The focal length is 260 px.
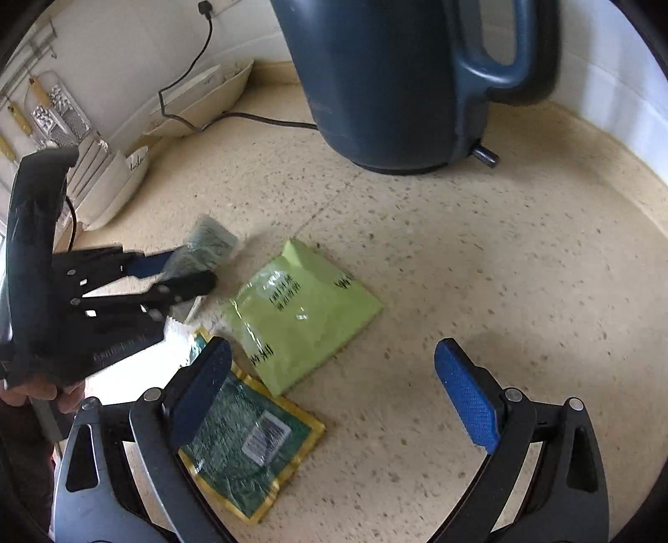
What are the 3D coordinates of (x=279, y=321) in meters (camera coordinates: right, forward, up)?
(-0.032, 0.151, -0.030)

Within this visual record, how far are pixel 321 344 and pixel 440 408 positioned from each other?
7.4cm

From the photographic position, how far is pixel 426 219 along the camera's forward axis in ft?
0.539

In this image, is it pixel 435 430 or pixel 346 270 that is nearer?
pixel 435 430

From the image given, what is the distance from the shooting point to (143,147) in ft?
1.189

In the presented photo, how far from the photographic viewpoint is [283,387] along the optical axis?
13.3 centimetres

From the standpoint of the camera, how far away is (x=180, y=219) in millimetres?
246

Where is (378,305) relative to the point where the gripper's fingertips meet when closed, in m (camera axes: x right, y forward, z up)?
(0.025, 0.014, 0.017)

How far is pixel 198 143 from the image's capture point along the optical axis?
337 mm

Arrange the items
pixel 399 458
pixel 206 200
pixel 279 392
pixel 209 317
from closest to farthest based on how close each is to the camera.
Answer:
pixel 399 458 → pixel 279 392 → pixel 209 317 → pixel 206 200

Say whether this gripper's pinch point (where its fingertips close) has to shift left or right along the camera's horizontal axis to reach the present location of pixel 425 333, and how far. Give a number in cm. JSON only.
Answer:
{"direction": "right", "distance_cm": 4.9}

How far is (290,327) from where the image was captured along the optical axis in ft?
0.484

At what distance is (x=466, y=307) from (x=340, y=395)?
0.278ft

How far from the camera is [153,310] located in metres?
0.124

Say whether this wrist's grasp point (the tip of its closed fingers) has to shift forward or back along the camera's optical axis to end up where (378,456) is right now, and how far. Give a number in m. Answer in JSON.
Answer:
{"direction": "back", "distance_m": 0.024}

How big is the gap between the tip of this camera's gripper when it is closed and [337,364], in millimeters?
15

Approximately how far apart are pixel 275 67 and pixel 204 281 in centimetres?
41.0

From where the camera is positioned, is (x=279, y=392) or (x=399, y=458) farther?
(x=279, y=392)

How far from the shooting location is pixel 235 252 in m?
0.195

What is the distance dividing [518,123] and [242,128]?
35.0 cm

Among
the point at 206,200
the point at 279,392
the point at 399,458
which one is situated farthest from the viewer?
the point at 206,200

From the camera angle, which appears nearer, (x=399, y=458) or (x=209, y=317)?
(x=399, y=458)

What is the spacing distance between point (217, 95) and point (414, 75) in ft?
1.184

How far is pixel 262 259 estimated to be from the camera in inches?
7.26

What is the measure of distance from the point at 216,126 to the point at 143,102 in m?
0.295

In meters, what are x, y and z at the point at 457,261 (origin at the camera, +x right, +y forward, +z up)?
(0.076, 0.144, 0.006)

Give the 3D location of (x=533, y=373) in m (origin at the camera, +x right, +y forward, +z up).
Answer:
(0.110, 0.101, -0.056)
